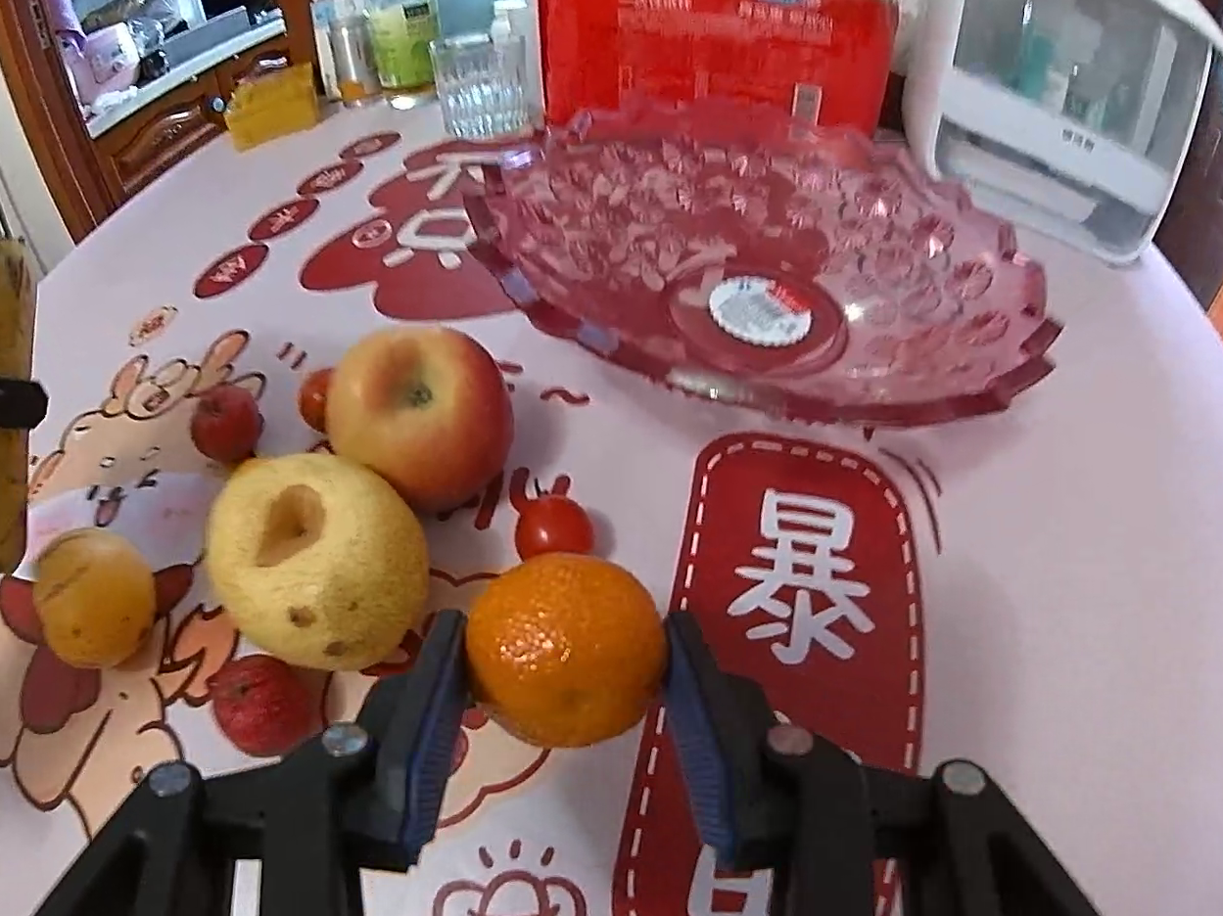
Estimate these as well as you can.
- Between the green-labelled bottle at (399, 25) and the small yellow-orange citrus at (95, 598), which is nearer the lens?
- the small yellow-orange citrus
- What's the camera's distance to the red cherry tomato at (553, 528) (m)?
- 0.196 m
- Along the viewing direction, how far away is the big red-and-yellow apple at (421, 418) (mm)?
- 193 mm
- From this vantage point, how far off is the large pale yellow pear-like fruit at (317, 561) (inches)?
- 6.0 in
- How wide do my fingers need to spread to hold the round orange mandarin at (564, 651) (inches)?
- 1.4 in
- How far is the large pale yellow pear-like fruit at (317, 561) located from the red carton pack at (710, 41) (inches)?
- 17.5 in
